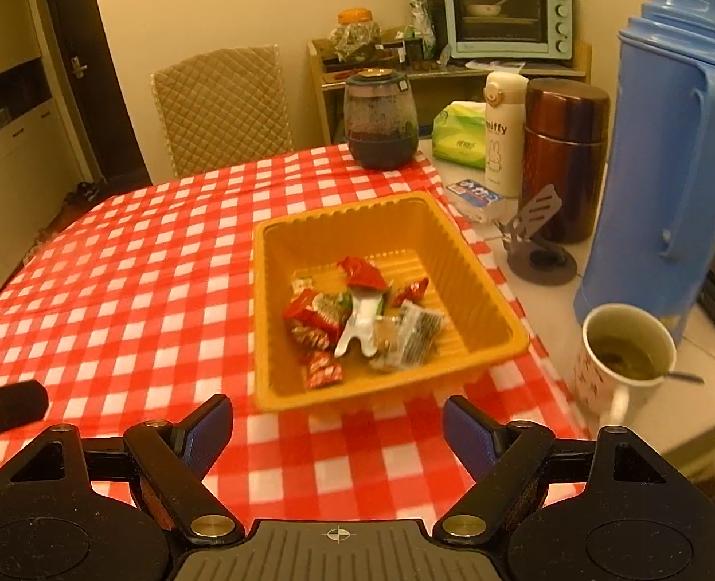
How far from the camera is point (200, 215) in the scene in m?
0.675

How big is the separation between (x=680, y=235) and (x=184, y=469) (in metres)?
0.328

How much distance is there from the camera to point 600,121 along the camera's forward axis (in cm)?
41.2

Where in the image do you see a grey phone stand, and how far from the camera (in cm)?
[539, 267], 47.7 cm

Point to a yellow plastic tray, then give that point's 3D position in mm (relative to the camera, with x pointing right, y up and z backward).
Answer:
(477, 270), at (110, 18, -384)

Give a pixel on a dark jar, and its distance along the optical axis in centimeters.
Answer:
(381, 118), 65.8 centimeters

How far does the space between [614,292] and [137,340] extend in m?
0.514

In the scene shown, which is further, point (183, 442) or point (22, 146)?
point (22, 146)

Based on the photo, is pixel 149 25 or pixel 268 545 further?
pixel 149 25

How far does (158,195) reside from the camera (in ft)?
2.549

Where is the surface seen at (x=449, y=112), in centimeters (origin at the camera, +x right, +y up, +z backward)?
(16.4, 31.2, -69.7)

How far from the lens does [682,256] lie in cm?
26.1

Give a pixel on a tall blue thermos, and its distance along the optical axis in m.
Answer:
(678, 144), 0.233 m

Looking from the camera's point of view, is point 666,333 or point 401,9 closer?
point 666,333

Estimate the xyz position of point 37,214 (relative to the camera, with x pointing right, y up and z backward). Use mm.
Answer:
(-2126, 527, -2252)

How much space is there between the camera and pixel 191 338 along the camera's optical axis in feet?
1.479

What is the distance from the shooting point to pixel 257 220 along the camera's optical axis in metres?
0.636

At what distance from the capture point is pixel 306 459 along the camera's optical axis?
1.072 feet

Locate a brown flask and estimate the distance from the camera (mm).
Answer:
(566, 156), 448 mm

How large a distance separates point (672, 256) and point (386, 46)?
44.94 inches

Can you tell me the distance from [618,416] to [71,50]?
3692mm

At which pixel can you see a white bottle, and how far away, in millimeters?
[503, 133], 553 millimeters

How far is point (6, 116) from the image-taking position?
2.001m
